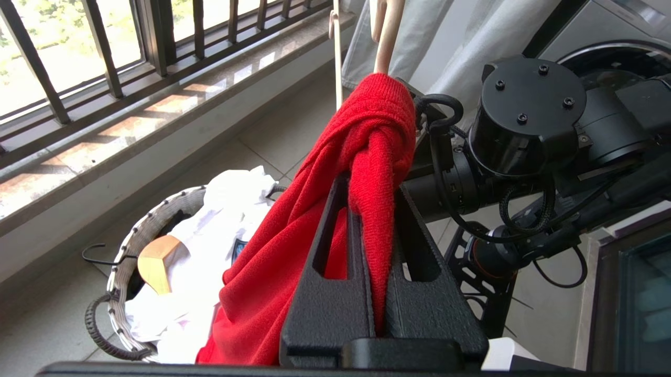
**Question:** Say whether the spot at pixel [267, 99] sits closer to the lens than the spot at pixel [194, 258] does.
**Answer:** no

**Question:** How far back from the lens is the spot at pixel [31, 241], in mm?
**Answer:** approximately 767 millimeters

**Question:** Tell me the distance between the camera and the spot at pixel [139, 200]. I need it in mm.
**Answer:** approximately 1015 millimeters

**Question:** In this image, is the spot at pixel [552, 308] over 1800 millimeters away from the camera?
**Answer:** no

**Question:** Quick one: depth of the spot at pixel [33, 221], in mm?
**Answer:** approximately 731 millimeters

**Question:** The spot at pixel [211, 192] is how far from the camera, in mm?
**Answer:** approximately 737 millimeters

